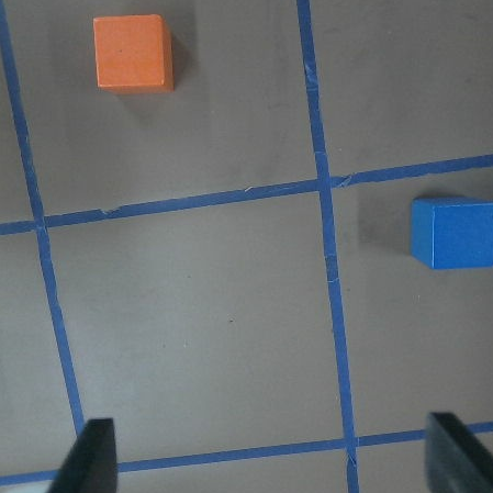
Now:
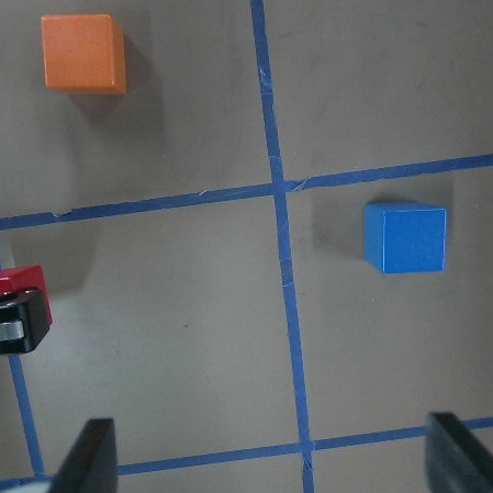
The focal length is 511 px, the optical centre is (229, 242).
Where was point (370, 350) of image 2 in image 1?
[416, 347]
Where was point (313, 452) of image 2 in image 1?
[357, 449]
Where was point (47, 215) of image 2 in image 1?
[96, 212]
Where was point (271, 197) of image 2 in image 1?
[317, 192]
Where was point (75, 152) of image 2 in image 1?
[123, 150]
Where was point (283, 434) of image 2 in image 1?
[328, 430]
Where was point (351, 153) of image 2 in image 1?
[398, 148]
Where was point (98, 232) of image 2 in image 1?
[145, 228]
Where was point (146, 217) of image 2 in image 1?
[192, 214]
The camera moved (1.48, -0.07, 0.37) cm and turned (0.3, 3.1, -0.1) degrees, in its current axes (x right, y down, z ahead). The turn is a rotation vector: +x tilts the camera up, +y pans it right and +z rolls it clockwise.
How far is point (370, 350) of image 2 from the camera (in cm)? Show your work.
In image 1: (416, 347)
Lens distortion: small
Without the rotation = (416, 347) rotated by (-0.3, -3.1, 0.1) degrees = (385, 348)
Shift in x = 385 − 370 = 15 px
Pixels from centre = 385 − 229 = 156 px
Depth = (focal length × move right − pixels from centre × move ahead) ÷ shift = (511 × 1.48 − 156 × 0.37) ÷ 15 = (756.28 − 57.72) ÷ 15 = 698.56 ÷ 15 = 46.6 cm
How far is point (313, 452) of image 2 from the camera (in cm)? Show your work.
In image 1: (357, 449)
Lens distortion: small
Without the rotation = (357, 449) rotated by (-0.3, -3.1, 0.1) degrees = (328, 450)
Shift in x = 328 − 313 = 15 px
Pixels from centre = 328 − 229 = 99 px
Depth = (focal length × move right − pixels from centre × move ahead) ÷ shift = (511 × 1.48 − 99 × 0.37) ÷ 15 = (756.28 − 36.63) ÷ 15 = 719.65 ÷ 15 = 48.0 cm
